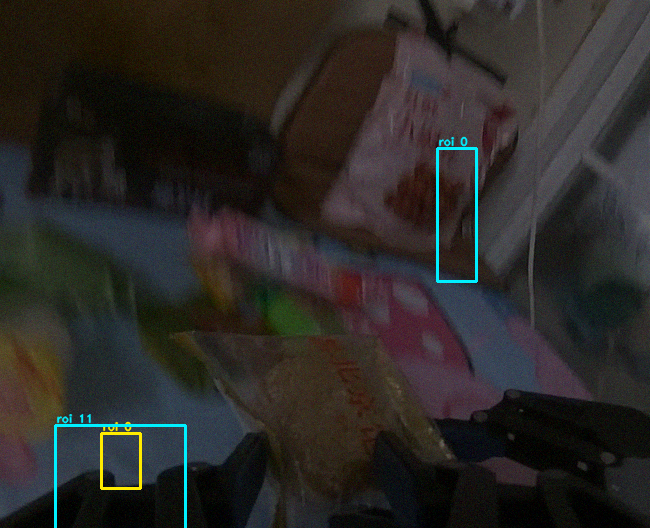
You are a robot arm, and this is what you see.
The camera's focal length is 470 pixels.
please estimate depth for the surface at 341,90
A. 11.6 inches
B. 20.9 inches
B.
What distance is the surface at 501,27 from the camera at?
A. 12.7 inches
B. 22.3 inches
B.
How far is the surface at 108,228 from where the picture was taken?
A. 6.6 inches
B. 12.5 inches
B.
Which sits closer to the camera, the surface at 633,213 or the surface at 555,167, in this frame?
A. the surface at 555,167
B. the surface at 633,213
B.
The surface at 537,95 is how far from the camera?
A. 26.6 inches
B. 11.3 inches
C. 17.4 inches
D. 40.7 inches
A.
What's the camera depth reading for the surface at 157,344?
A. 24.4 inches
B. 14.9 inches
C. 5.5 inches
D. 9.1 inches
D.
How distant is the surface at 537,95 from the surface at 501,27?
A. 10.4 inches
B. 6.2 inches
B.
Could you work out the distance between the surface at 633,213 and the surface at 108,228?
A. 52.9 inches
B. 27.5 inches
B.
